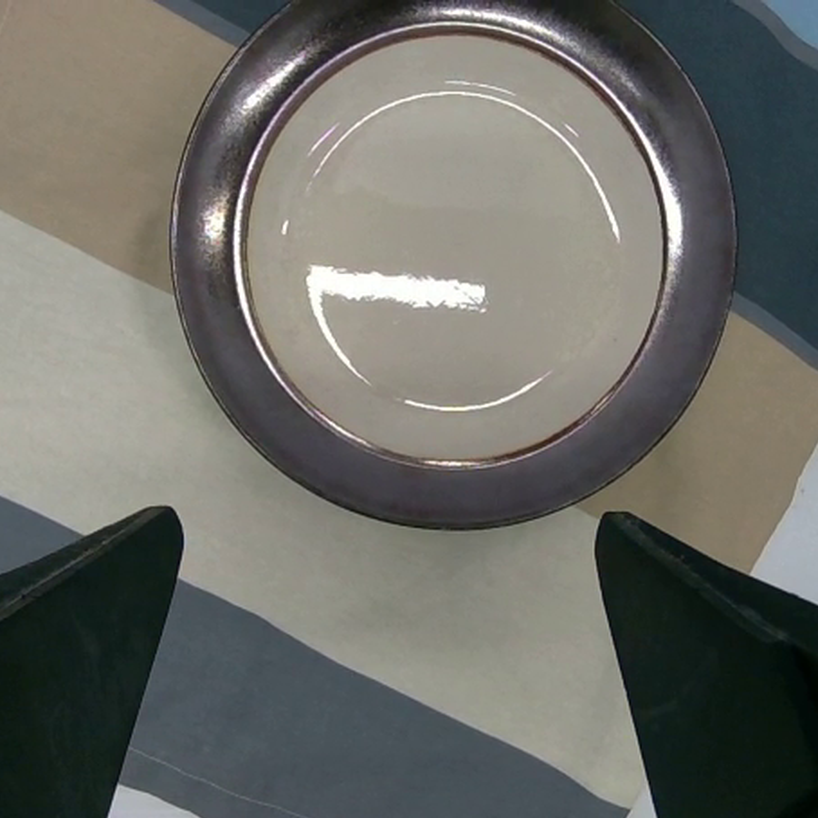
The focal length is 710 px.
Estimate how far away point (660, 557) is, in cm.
11.2
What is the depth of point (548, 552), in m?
0.309
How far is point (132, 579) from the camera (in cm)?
12.6
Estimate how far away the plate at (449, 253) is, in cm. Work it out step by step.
Real size ≈ 22.2 cm
Edges: (173, 263), (732, 263)
Size in pixels = 732 − 173 = 559 px
Depth = focal length × real size ÷ size in pixels = 710 × 22.2 ÷ 559 = 28.2 cm
